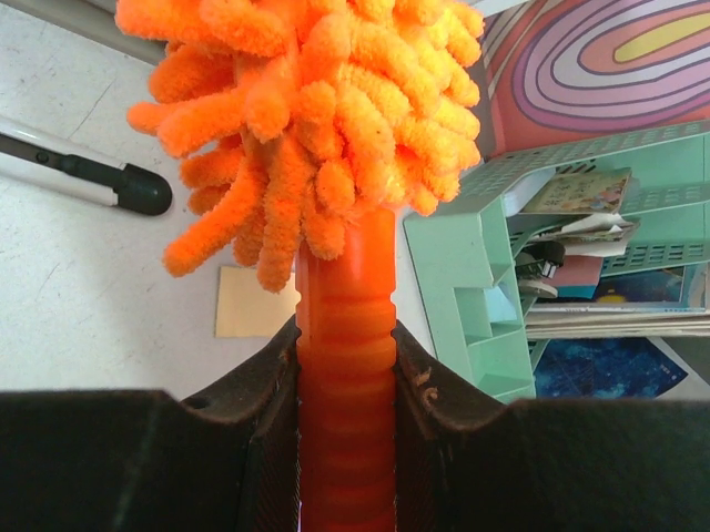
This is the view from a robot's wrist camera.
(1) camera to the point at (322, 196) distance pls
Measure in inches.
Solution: 3.3 inches
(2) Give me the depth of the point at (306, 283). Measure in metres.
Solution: 0.100 metres
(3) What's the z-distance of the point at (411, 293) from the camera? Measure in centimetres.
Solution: 50.4 centimetres
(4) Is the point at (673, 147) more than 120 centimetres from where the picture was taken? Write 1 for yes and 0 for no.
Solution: 0
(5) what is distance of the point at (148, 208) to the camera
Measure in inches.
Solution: 10.5 inches
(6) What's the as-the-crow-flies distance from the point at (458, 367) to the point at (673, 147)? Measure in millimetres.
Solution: 395 millimetres
